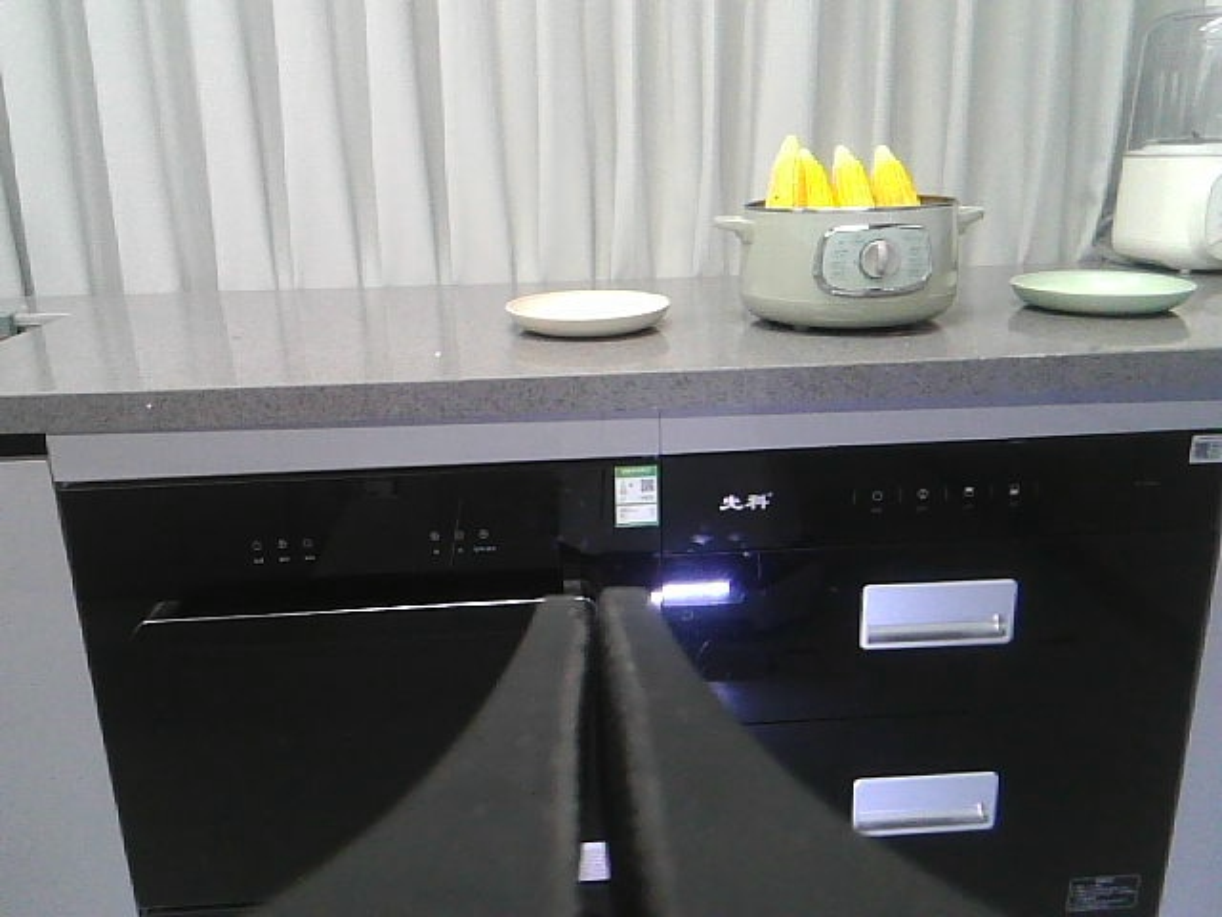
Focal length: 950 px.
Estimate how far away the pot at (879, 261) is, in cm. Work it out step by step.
True span: about 22.9 cm
Edges: (741, 267), (957, 259)
Span in the image = sqrt((957 - 741)^2 + (267 - 259)^2) = 216 px
Distance from the camera = focal length * true span / span in the image = 950 * 22.9 / 216 = 100.7 cm
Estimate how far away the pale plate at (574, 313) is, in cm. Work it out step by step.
True span: about 17.2 cm
Edges: (512, 316), (665, 310)
Span in the image = sqrt((665 - 512)^2 + (316 - 310)^2) = 153 px
Distance from the camera = focal length * true span / span in the image = 950 * 17.2 / 153 = 106.8 cm
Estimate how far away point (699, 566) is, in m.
0.980
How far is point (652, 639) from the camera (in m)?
0.103
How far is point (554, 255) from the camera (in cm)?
150.2
